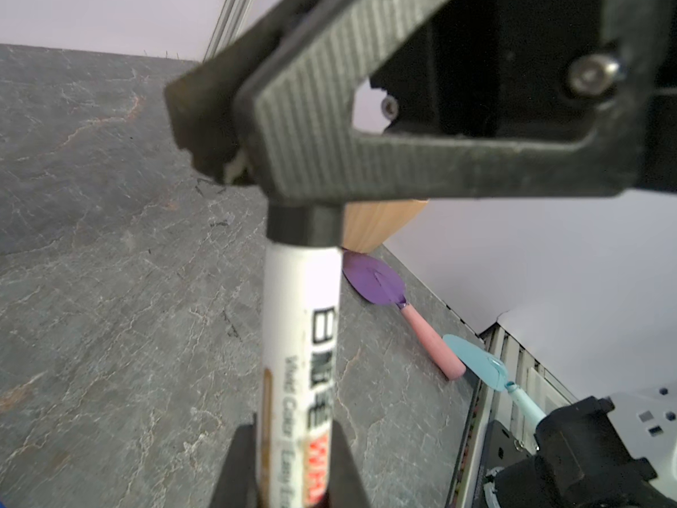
From the camera, how far is the spot at column 306, row 451?
7 centimetres.

In this picture, how far from the camera is the spot at column 52, row 474?
22 centimetres.

need distance the spot at column 169, row 39 to the spot at column 262, row 375
74 centimetres.

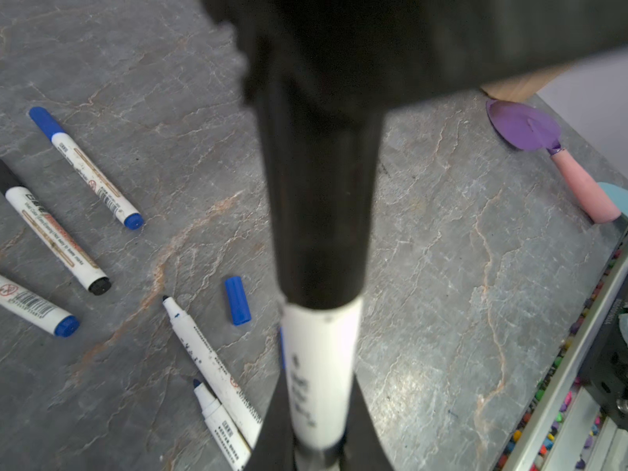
From the camera, how far is the spot at column 238, row 363?
20 centimetres.

In this picture, how far from the camera is the spot at column 208, row 277?
22 centimetres.

need distance the spot at column 238, row 363 to the spot at column 85, row 221
16 centimetres.

